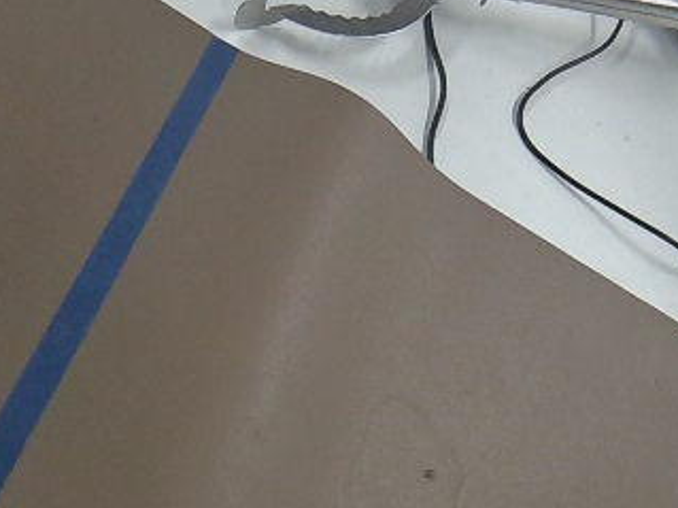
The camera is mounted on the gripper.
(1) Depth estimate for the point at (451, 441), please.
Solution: roughly 32.3 centimetres
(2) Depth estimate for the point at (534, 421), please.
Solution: roughly 34.3 centimetres
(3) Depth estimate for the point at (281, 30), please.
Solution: roughly 52.7 centimetres
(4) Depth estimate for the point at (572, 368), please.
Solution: roughly 36.3 centimetres
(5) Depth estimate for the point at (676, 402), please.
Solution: roughly 38.0 centimetres
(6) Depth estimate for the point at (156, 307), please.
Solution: roughly 29.7 centimetres
